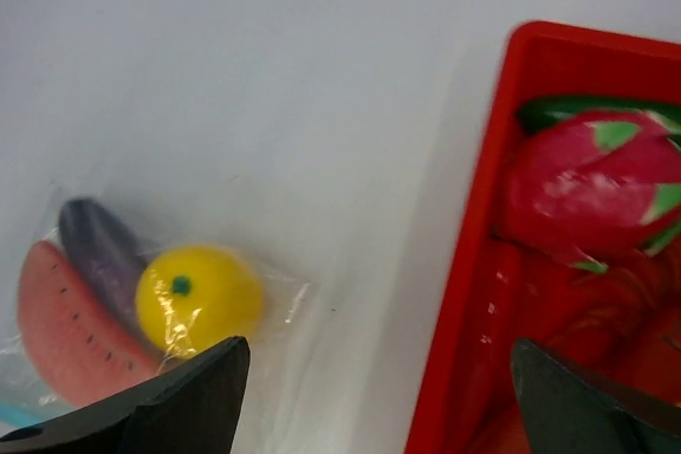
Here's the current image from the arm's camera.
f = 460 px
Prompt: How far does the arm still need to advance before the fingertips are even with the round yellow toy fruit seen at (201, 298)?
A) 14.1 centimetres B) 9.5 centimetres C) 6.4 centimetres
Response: B

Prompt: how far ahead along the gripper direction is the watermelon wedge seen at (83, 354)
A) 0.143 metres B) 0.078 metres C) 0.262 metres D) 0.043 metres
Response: B

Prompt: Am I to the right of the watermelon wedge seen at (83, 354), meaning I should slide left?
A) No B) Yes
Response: B

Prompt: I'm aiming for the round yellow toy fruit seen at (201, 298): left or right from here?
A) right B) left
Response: B

